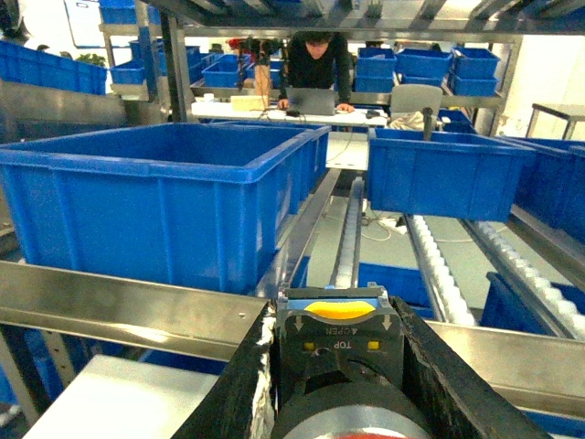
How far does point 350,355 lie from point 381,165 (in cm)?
81.6

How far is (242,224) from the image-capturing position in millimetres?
414

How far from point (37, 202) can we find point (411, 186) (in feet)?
2.37

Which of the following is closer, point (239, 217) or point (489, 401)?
point (489, 401)

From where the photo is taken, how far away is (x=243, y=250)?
0.43 m

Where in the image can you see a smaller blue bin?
(443, 175)

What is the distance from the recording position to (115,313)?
48.2 centimetres

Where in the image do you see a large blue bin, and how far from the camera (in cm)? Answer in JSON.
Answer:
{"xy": [165, 197], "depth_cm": 41.0}

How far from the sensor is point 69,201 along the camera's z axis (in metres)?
0.43

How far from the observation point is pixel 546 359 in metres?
0.42

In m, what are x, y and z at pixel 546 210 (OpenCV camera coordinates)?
(0.555, -0.038, 0.833)

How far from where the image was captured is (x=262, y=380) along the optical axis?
0.07 m

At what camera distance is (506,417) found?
6.1 cm

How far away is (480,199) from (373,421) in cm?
87.4

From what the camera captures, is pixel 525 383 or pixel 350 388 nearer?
pixel 350 388

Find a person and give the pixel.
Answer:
(319, 69)

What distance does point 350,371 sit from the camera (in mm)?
76

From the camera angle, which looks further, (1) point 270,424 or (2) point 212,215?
(2) point 212,215

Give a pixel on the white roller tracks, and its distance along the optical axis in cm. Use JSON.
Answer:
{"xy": [440, 274], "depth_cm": 66.7}

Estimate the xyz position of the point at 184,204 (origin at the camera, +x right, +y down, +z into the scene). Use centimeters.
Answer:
(-13.2, -2.6, 41.2)

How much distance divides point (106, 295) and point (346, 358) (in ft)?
1.58
